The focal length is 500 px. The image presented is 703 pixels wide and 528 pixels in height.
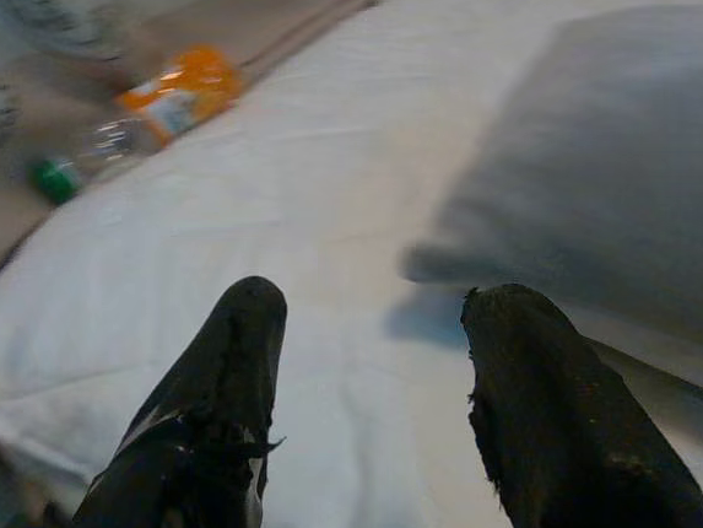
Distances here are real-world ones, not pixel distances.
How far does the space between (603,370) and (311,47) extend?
18.87 inches

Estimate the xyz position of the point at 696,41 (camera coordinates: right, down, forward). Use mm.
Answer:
(148, -96, 217)

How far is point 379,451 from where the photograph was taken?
24.1cm

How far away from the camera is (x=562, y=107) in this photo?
0.767 feet

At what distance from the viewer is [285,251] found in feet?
1.018

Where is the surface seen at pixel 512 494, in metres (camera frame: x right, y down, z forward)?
(0.025, 0.035, 0.077)

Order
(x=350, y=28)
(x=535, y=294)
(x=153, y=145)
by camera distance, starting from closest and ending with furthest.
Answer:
(x=535, y=294), (x=153, y=145), (x=350, y=28)

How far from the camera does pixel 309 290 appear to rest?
29.1 centimetres

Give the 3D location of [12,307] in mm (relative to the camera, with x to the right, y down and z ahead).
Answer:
(-206, 27, 295)

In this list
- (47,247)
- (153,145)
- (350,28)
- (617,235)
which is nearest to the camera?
(617,235)

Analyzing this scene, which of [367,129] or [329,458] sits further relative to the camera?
[367,129]

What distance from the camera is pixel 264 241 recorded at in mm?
316

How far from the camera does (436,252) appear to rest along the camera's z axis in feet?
0.771

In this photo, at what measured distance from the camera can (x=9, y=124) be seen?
31.5 cm

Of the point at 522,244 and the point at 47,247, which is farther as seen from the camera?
the point at 47,247

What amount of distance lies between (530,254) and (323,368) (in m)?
0.121

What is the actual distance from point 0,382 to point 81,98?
0.659 ft

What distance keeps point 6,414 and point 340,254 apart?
20.9 cm

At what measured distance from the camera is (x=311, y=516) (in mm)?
229

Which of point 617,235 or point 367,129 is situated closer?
point 617,235

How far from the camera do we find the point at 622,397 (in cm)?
6.6

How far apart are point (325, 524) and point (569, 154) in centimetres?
19.7

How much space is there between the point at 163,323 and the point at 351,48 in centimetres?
33.3
